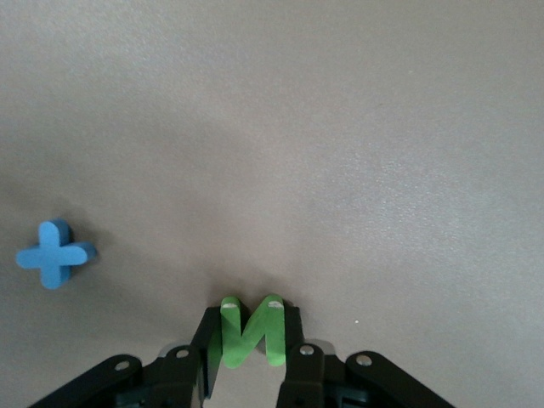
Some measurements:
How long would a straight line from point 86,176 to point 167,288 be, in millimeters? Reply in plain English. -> About 64mm, straight-line.
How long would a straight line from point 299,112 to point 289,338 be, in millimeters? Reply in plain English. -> About 97mm, straight-line.
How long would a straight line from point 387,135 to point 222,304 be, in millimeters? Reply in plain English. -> About 110mm, straight-line.
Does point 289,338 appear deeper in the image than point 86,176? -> no
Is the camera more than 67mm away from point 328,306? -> yes
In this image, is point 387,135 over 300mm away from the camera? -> no
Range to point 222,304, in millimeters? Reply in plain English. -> Somewhere near 153mm.
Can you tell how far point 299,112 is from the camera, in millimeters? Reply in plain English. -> It's 151mm away.
